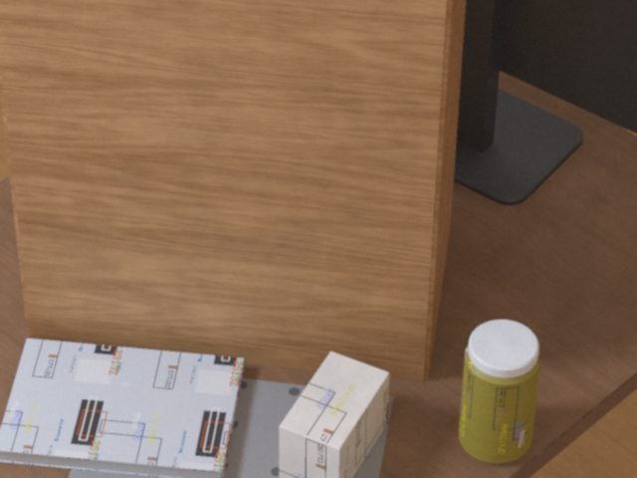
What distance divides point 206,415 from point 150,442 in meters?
0.068

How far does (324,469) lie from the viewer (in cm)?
230.8

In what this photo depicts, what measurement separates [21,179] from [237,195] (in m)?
0.226

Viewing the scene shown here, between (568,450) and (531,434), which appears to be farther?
(568,450)

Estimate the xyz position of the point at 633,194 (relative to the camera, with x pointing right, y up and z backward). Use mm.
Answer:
(372, 52, -2676)

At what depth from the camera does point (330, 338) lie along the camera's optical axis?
2428 millimetres

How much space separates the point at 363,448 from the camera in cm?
235.5

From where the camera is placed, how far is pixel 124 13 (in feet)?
7.094

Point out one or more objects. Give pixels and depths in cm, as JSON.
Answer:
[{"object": "jar", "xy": [499, 391], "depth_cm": 228.8}, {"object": "monitor", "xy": [548, 59], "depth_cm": 259.1}]

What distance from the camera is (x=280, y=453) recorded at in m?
2.325

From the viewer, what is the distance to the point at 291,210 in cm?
230.8

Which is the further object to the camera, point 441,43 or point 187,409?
point 187,409

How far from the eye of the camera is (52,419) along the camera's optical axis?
93.83 inches

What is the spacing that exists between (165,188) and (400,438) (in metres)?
0.367

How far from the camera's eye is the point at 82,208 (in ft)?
7.704

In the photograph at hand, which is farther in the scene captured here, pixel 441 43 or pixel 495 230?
pixel 495 230

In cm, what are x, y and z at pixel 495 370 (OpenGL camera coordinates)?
(17.7, -13.2, -227.3)

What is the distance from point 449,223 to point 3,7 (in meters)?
0.644
